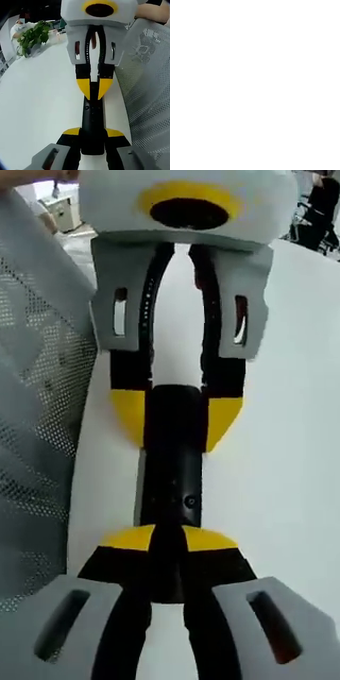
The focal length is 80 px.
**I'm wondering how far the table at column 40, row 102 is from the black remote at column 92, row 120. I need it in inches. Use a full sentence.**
In the real scene, the black remote at column 92, row 120 and the table at column 40, row 102 are separated by 5.6 in, point to point.

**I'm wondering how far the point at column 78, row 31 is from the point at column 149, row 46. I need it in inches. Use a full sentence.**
In the real scene, the point at column 149, row 46 and the point at column 78, row 31 are separated by 8.8 in, point to point.

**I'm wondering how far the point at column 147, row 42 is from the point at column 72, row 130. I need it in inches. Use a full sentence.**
In the real scene, the point at column 72, row 130 and the point at column 147, row 42 are separated by 12.1 in, point to point.

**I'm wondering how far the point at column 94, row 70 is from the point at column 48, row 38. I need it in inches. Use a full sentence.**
In the real scene, the point at column 48, row 38 and the point at column 94, row 70 are separated by 23.2 in, point to point.

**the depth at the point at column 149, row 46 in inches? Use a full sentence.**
The range from the camera to the point at column 149, row 46 is 5.7 in.

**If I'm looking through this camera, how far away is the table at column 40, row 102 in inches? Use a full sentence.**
Along the camera's viewing axis, the table at column 40, row 102 is 6.6 in out.

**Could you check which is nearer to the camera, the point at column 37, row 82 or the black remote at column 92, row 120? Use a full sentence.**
Looking at the point at column 37, row 82 and the black remote at column 92, row 120, what sits nearer the lens is the black remote at column 92, row 120.

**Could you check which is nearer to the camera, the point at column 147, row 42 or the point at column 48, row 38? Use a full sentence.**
Of the point at column 147, row 42 and the point at column 48, row 38, nearest the camera position is the point at column 147, row 42.

